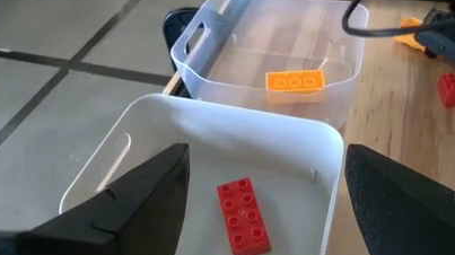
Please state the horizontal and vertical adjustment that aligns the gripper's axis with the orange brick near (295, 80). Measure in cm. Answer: You'd move 4.9 cm right and 6.3 cm down.
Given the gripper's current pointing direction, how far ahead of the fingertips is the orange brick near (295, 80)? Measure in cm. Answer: Still 29.1 cm.
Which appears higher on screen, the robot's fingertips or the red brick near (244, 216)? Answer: In the photo, the robot's fingertips appear higher than the red brick near (244, 216).
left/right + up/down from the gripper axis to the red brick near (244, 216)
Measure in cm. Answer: Go 0.8 cm left and 13.9 cm down.
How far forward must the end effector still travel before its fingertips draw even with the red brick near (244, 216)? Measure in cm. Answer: Looks like 15.6 cm.
